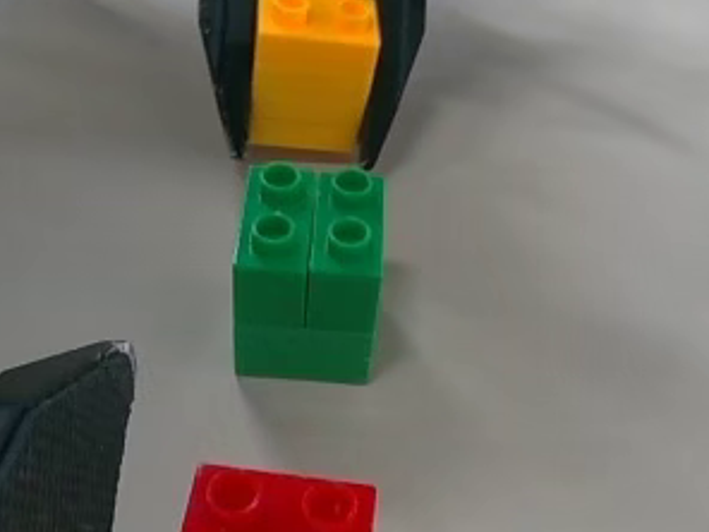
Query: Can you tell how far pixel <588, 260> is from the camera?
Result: 9.7 in.
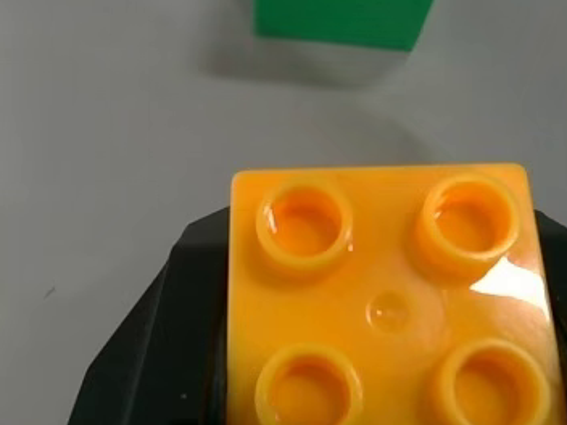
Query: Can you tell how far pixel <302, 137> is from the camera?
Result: 4.6 in.
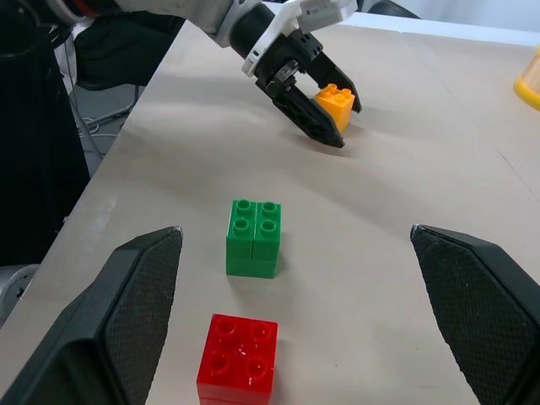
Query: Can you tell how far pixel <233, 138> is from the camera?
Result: 12.5 in.
